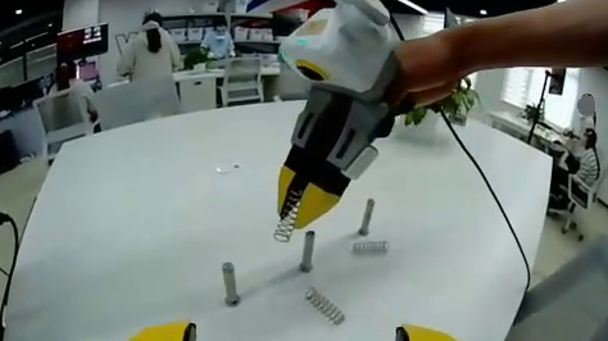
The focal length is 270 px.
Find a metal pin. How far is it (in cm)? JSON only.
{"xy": [368, 208], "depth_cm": 39.1}
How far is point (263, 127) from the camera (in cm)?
86.9
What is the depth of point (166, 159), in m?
0.609
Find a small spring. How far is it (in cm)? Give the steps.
Location: (284, 231)
Edge pixels: (280, 242), (297, 191)
Size in the image = √((297 − 280)² + (242 − 191)²) = 54 px
Actual size ≈ 5.3 cm
Distance from the camera = focal length × actual size / size in the image = 270 × 5.3 / 54 = 26.5 cm
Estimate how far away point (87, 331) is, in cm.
21.2
